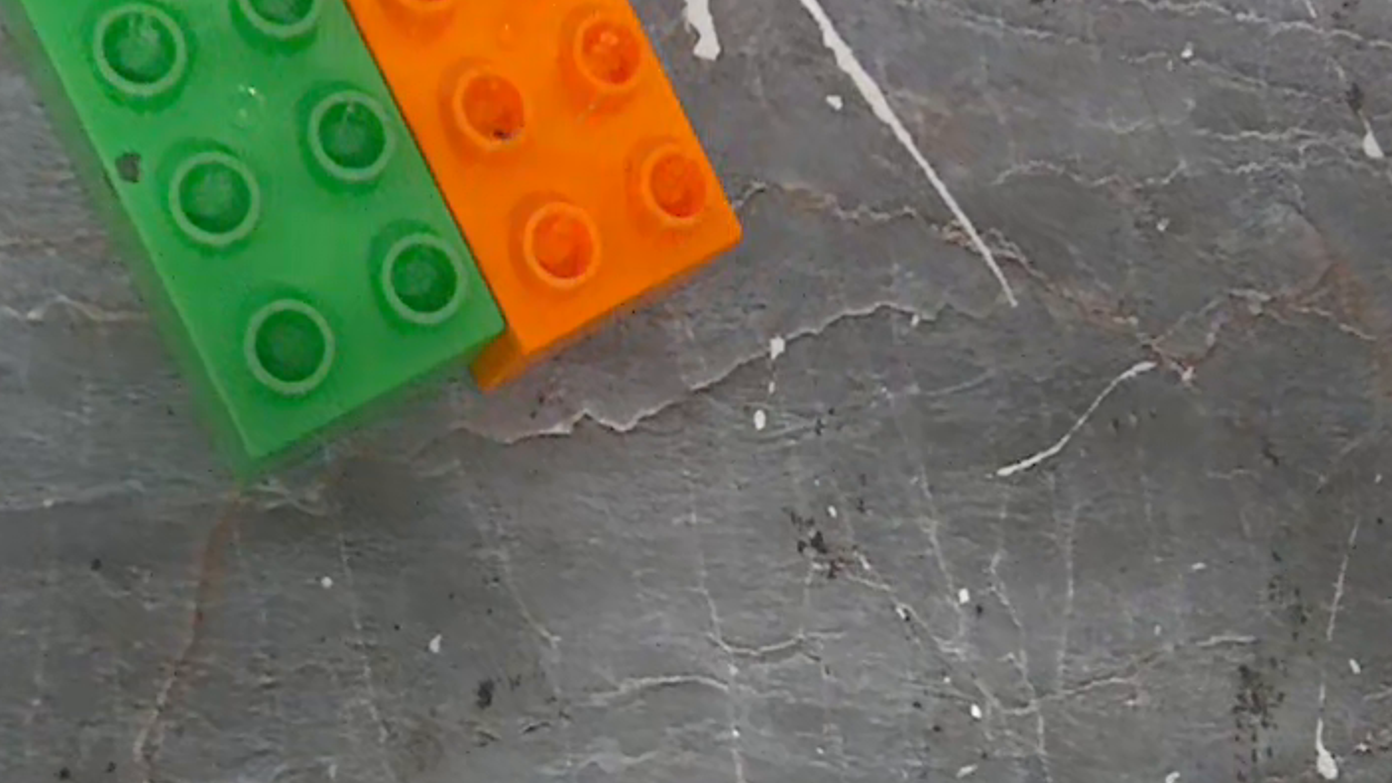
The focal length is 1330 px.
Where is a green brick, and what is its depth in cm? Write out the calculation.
Location: (231, 125)
Opposite edges: (91, 187), (366, 50)
Size in pixels = √((366 - 91)² + (187 - 50)²) = 307 px
Actual size ≈ 3.3 cm
Distance from the camera = focal length × actual size / size in pixels = 1330 × 3.3 / 307 = 14.3 cm
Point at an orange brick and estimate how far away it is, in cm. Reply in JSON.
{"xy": [510, 44], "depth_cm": 15.2}
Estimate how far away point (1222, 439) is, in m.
0.199
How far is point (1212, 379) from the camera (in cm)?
20.0
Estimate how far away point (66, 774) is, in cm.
14.6
